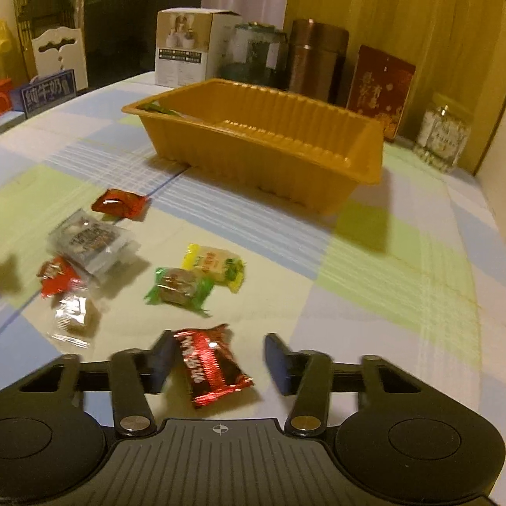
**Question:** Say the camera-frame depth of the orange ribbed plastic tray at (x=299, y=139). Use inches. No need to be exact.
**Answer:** 15in.

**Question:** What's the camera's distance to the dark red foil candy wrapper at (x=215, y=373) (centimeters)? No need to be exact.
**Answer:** 14cm.

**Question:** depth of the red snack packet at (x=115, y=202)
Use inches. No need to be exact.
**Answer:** 9in.

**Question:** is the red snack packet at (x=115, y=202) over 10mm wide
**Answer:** Yes.

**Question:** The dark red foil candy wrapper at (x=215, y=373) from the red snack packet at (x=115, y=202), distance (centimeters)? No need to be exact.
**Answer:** 17cm.

